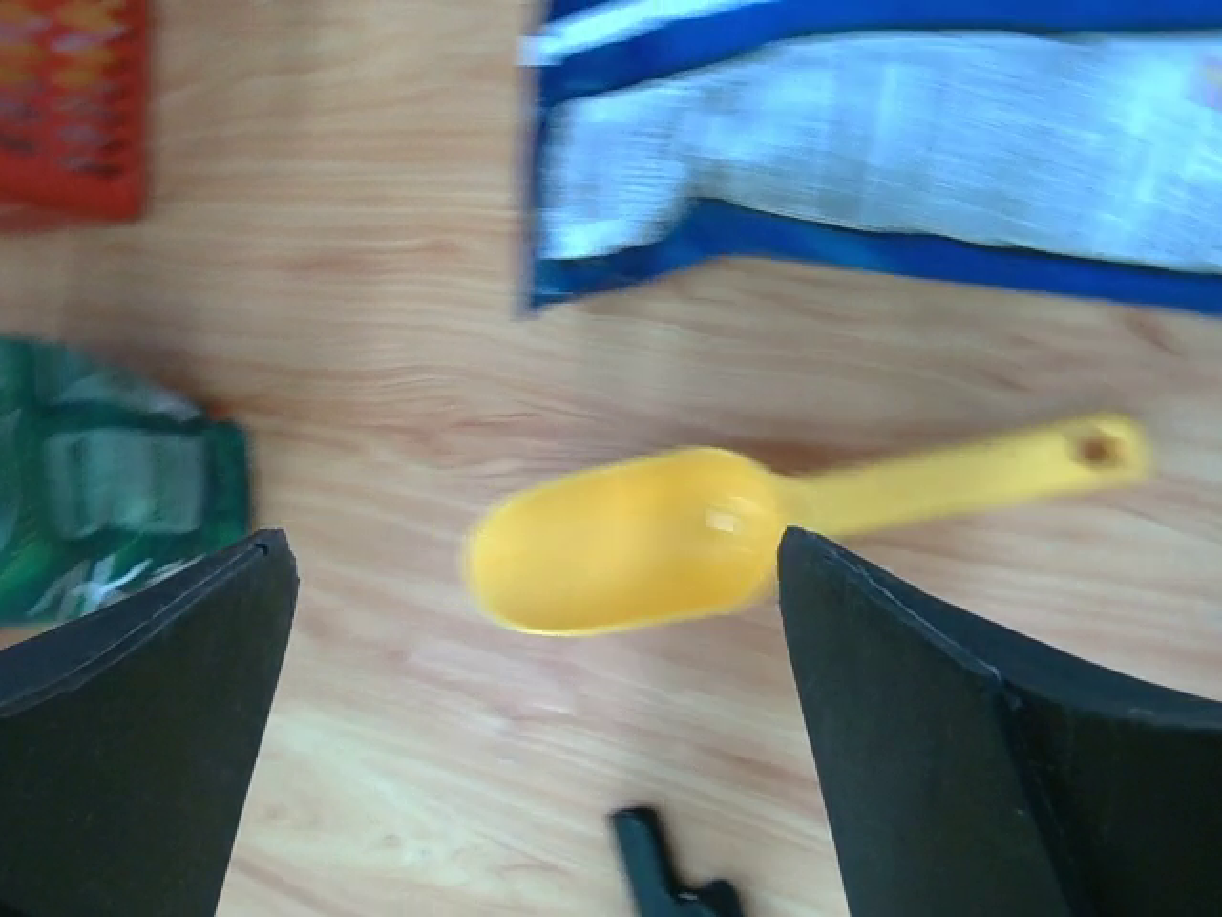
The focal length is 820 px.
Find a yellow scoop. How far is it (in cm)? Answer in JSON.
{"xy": [634, 545], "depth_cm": 30.9}
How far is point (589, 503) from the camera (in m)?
0.308
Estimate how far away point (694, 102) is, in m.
0.265
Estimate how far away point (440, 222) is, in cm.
38.2
